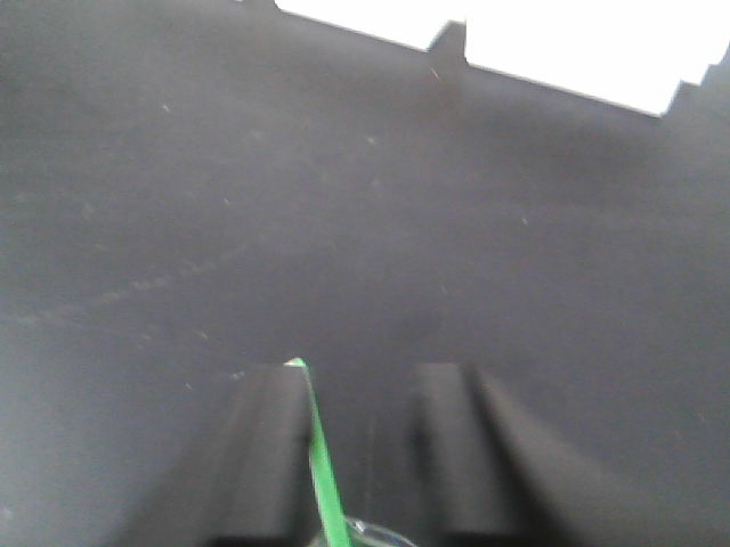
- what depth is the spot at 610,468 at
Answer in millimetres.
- Roughly 215 millimetres.
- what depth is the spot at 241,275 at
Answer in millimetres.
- Roughly 276 millimetres.
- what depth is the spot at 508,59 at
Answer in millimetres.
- Roughly 361 millimetres.
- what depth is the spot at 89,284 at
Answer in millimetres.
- Roughly 276 millimetres.
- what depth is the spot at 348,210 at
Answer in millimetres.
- Roughly 302 millimetres.
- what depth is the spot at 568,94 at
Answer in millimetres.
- Roughly 359 millimetres.
